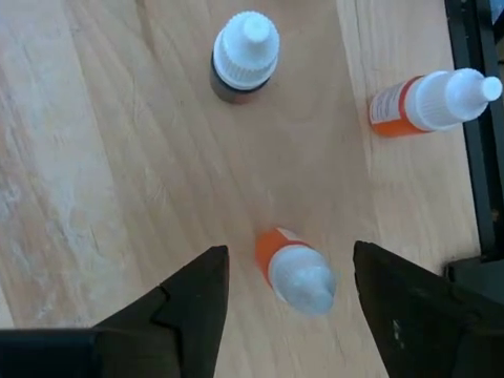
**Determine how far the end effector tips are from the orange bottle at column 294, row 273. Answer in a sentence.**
It measures 1.7 cm.

